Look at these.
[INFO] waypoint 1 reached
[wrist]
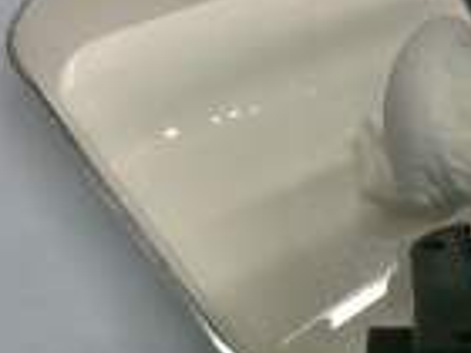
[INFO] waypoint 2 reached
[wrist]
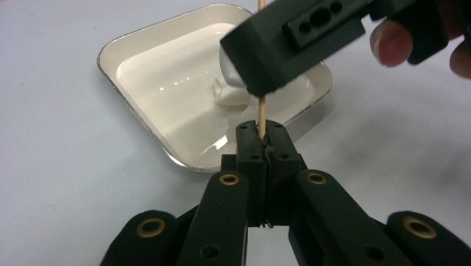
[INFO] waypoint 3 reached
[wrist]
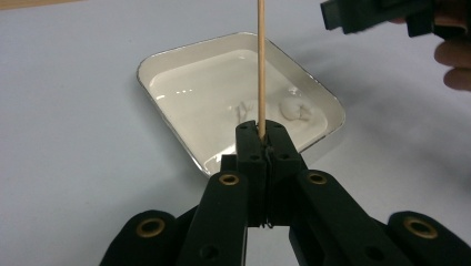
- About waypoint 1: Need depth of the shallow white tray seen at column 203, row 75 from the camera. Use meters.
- 0.221 meters
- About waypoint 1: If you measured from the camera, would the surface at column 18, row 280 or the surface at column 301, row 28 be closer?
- the surface at column 18, row 280
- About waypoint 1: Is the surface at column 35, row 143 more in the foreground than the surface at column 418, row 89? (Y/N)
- N
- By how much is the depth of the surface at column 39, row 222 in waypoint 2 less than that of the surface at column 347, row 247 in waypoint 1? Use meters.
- 0.044 meters
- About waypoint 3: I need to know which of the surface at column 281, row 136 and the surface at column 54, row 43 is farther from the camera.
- the surface at column 54, row 43
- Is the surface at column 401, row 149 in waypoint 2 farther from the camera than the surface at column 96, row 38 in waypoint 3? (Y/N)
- N
